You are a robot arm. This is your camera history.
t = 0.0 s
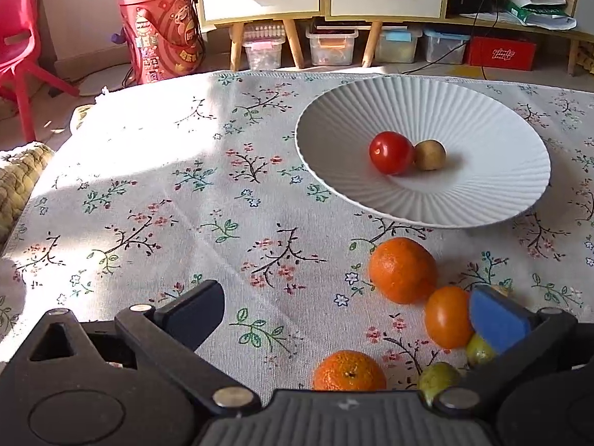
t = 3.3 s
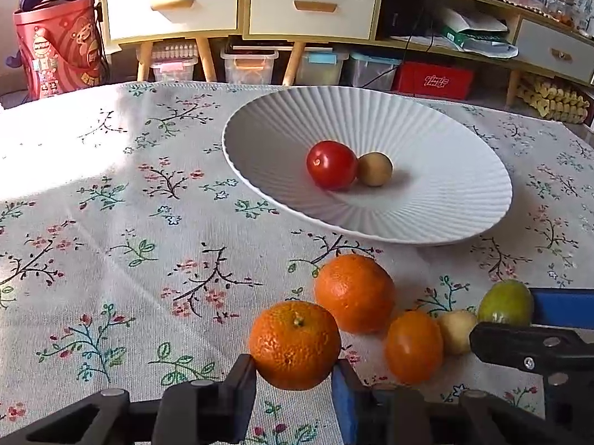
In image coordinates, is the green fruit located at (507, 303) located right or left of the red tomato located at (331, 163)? right
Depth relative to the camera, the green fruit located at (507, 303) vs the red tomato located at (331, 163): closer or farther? closer
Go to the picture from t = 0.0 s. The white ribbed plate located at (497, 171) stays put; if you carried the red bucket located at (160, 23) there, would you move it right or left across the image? right
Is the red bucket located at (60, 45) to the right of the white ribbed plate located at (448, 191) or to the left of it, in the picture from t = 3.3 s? left
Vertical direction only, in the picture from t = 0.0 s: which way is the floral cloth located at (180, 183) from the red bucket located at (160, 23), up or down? down
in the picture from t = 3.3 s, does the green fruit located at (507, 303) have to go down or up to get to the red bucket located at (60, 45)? up
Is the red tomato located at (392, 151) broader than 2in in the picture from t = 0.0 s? No
